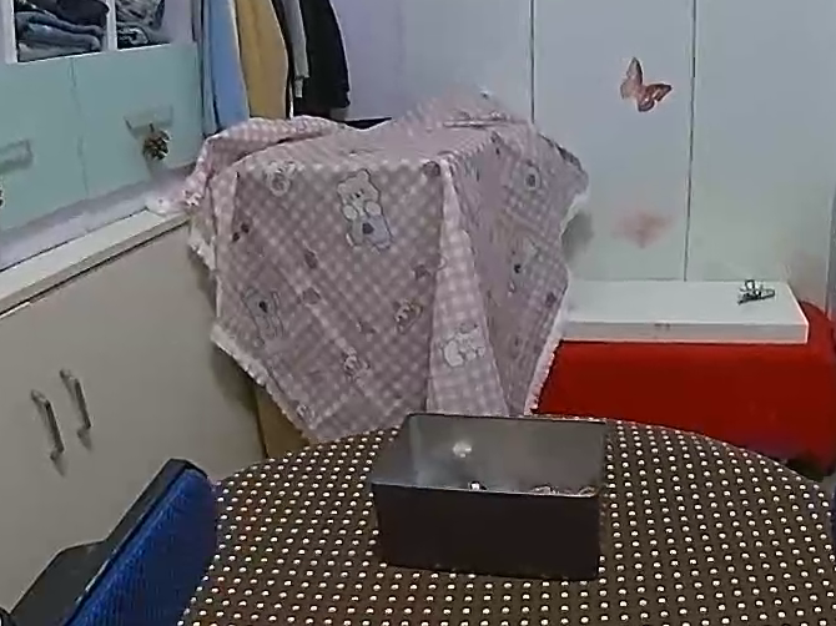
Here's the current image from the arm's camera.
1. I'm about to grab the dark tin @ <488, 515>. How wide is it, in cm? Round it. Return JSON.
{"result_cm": 14}
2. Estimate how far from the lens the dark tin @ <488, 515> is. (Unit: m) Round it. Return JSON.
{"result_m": 0.45}
